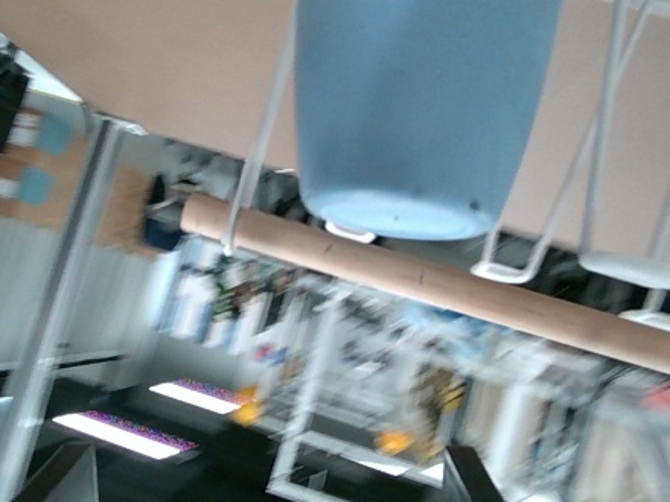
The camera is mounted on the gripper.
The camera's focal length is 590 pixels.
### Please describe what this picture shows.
The picture is a blurred, seemingly upside-down view of an indoor room, with a light blue cup-like object, white wire pieces and a long wooden bar in the foreground, and shelving and bright ceiling lights in the background.

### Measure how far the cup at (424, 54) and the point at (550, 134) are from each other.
Close to 40.8 centimeters.

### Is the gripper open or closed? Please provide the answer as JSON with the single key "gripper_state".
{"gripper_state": "open"}

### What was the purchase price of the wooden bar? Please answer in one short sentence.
The price of the wooden bar cannot be determined from the photo.

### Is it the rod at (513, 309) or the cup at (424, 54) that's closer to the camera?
The cup, it seems.

